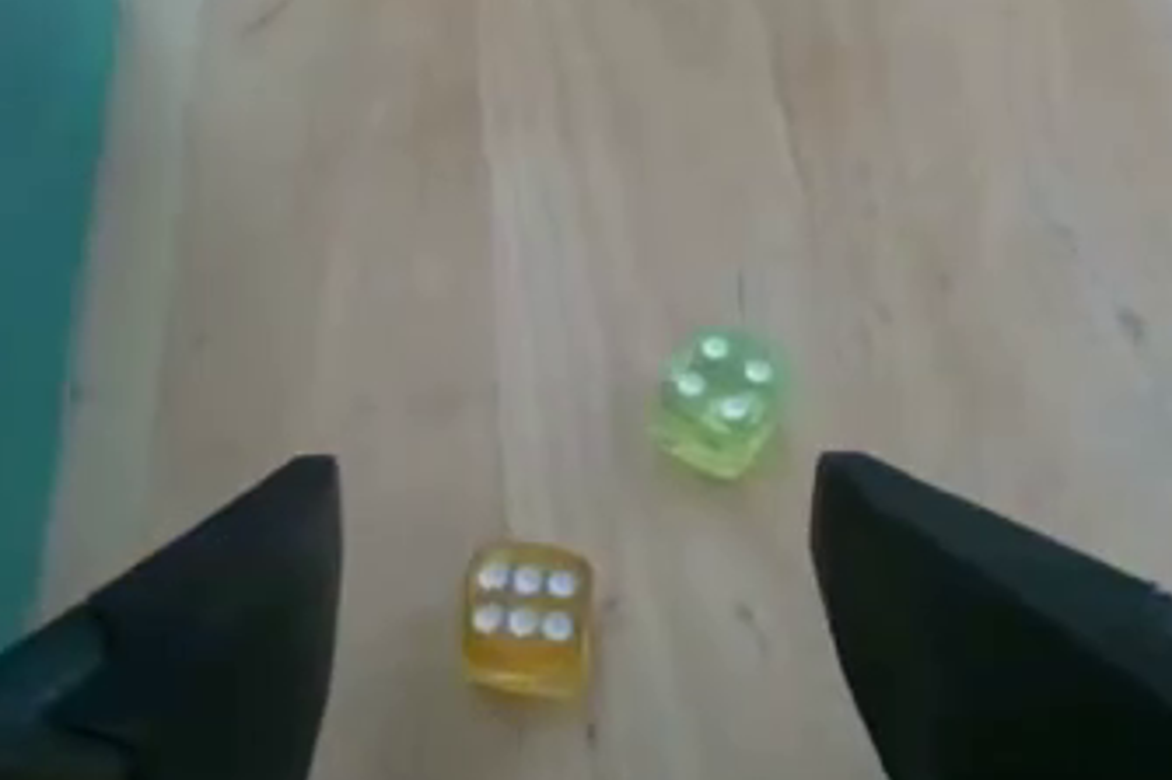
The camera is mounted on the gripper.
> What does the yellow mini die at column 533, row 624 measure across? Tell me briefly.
13 millimeters or so.
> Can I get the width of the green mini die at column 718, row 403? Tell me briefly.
Looks like 15 millimeters.
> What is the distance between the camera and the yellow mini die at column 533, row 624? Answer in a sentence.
It's roughly 121 millimeters from the lens.
